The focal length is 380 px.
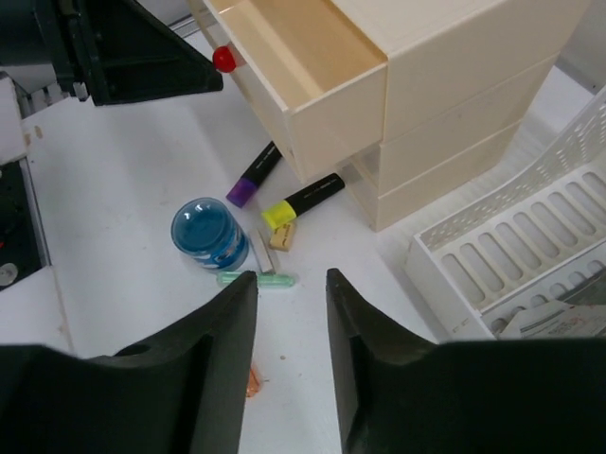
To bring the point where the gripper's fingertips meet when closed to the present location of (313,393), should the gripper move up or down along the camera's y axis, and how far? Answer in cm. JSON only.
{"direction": "down", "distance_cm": 14.1}

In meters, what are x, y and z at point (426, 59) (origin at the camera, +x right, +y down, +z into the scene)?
(0.072, -0.102, 0.221)

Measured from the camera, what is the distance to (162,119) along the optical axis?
54.7 cm

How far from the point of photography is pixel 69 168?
533mm

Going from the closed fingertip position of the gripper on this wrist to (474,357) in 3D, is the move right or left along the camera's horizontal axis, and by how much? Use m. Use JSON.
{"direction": "right", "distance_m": 0.020}

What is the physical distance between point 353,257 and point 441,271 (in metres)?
0.123

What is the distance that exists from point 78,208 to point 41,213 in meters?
0.056

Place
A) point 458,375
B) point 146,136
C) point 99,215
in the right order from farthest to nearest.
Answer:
point 146,136 > point 99,215 > point 458,375

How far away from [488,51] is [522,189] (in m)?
0.177

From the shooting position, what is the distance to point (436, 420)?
0.122 ft

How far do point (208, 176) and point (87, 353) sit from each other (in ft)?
0.822

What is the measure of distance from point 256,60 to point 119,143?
30.6 centimetres

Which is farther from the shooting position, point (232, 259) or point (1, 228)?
point (1, 228)

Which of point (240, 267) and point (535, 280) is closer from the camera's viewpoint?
point (535, 280)

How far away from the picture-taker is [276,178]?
0.474 metres

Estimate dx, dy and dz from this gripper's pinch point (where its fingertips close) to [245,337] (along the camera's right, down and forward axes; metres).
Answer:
(-0.014, 0.016, -0.028)

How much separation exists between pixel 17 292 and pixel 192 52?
0.398 m

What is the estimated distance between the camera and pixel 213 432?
0.265 ft

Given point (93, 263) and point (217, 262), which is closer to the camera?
point (217, 262)

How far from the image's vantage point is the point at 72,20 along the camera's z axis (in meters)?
0.213

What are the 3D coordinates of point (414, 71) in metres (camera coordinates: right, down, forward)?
(0.066, -0.096, 0.225)

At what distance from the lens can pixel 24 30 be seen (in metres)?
0.214

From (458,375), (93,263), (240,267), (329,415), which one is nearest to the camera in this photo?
(458,375)

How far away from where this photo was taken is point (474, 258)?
395 mm

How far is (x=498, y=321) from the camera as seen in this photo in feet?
1.194

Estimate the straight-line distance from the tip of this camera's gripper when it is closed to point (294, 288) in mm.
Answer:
266

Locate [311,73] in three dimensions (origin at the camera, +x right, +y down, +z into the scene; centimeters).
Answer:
(0.6, -13.5, 32.1)
